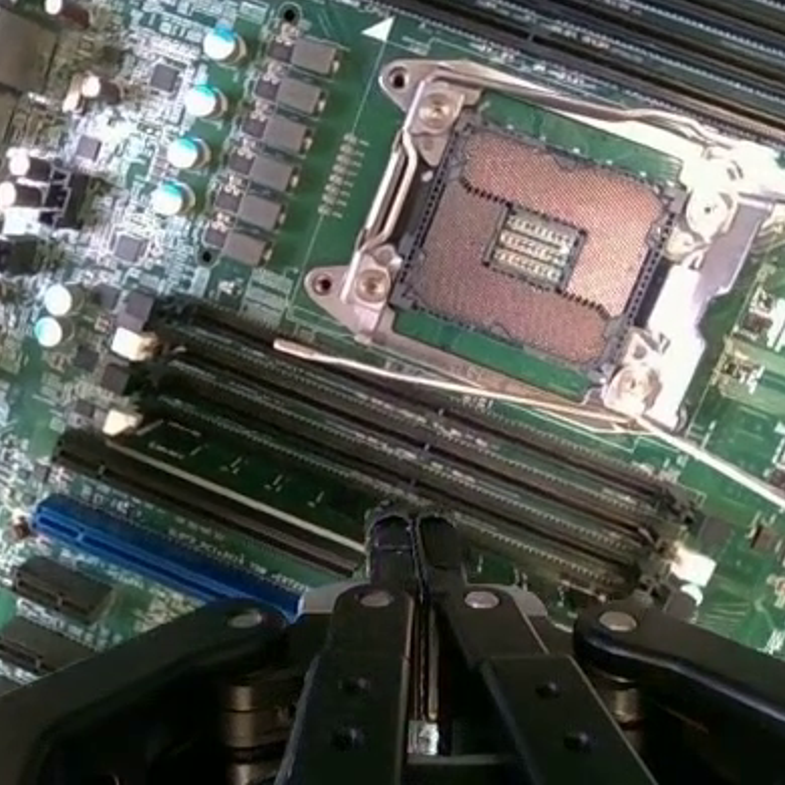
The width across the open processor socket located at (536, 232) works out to 6 cm.
